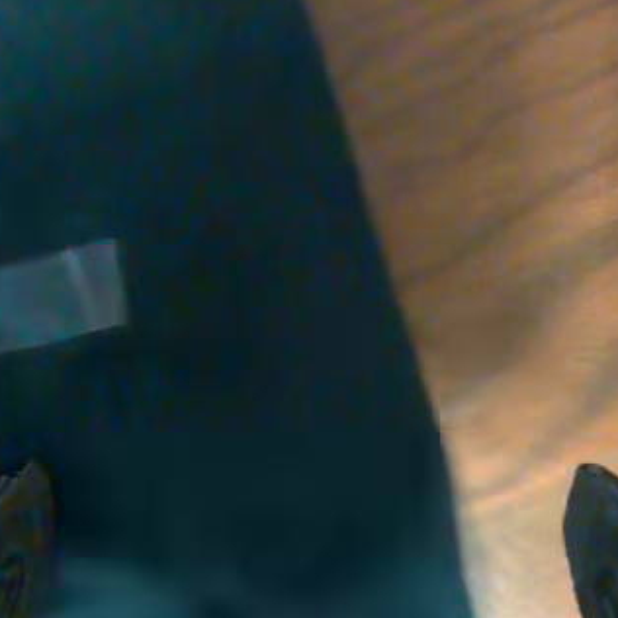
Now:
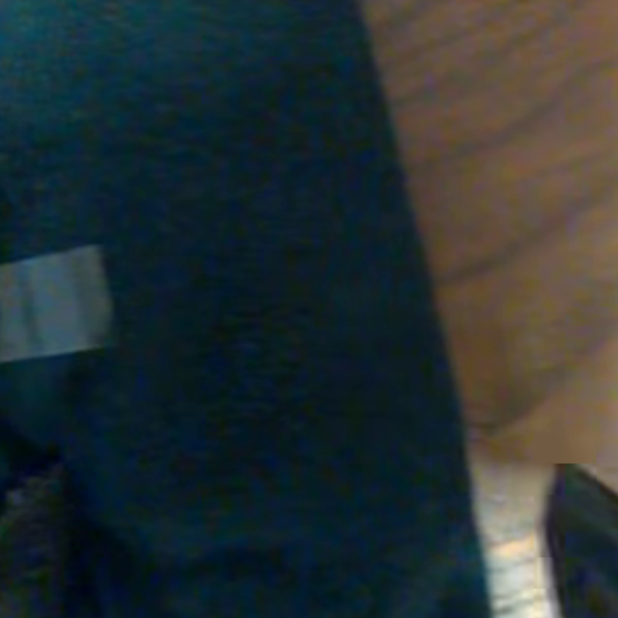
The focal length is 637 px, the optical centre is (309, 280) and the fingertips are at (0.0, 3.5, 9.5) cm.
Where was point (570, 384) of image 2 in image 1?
[500, 368]
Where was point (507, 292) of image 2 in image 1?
[448, 293]
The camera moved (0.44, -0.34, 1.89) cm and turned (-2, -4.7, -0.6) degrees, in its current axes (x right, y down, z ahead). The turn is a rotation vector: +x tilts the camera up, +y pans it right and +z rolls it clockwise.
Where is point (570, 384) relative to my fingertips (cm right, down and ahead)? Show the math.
In image 1: (500, 368)
Lens distortion: small
With the camera's turn undone = (500, 368) rotated by (2, 4.7, 0.6) degrees = (557, 350)
Disparity in y = 350 - 384 = -34 px
Pixels from centre = 350 - 280 = 70 px
Depth = (focal length * move down - pixels from centre * move ahead) / disparity = (637 * (-0.34) - 70 * 1.89) / (-34) = (-216.58 - 132.3) / (-34) = -348.88 / (-34) = 10.3 cm
Right of the camera = (x - centre x) * depth / focal length = (570 - 309) * 10.3 / 637 = 4.2 cm
Down from the camera = (y - centre y) * depth / focal length = (384 - 280) * 10.3 / 637 = 1.7 cm
Offset = (right, down, depth) - fingertips = (4.2, 1.7, 10.3) - (0.0, 3.5, 9.5) = (4.2, -1.8, 0.8) cm
Between the fingers? no
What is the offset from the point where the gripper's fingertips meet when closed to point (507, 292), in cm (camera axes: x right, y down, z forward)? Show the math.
In image 1: (448, 293)
Lens distortion: small
With the camera's turn undone = (448, 293) rotated by (2, 4.7, 0.6) degrees = (504, 273)
Disparity in y = 273 - 292 = -19 px
Pixels from centre = 273 - 280 = -7 px
Depth = (focal length * move down - pixels from centre * move ahead) / disparity = (637 * (-0.34) - (-7) * 1.89) / (-19) = (-216.58 - (-13.23)) / (-19) = -203.35 / (-19) = 10.7 cm
Right of the camera = (x - centre x) * depth / focal length = (507 - 309) * 10.7 / 637 = 3.3 cm
Down from the camera = (y - centre y) * depth / focal length = (292 - 280) * 10.7 / 637 = 0.2 cm
Offset = (right, down, depth) - fingertips = (3.3, 0.2, 10.7) - (0.0, 3.5, 9.5) = (3.3, -3.3, 1.2) cm
Between the fingers? no
